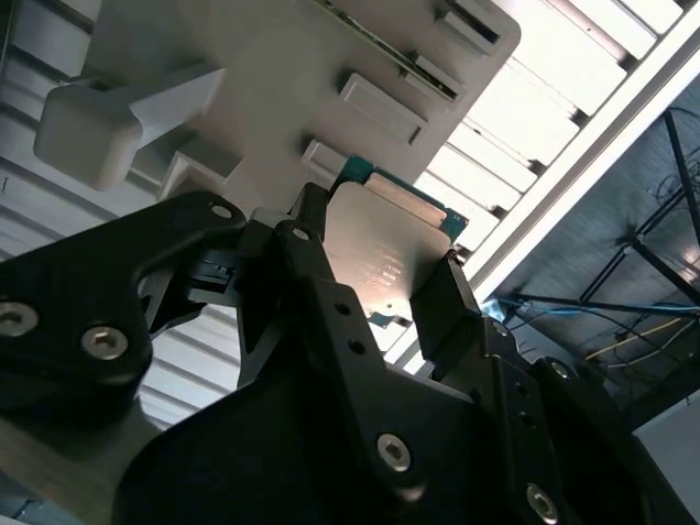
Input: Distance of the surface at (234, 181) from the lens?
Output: roughly 300 millimeters
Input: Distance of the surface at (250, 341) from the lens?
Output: roughly 102 millimeters
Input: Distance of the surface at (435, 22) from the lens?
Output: roughly 250 millimeters
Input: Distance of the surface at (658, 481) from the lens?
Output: roughly 86 millimeters
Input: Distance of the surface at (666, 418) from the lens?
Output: roughly 1126 millimeters
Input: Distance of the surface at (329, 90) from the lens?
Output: roughly 270 millimeters
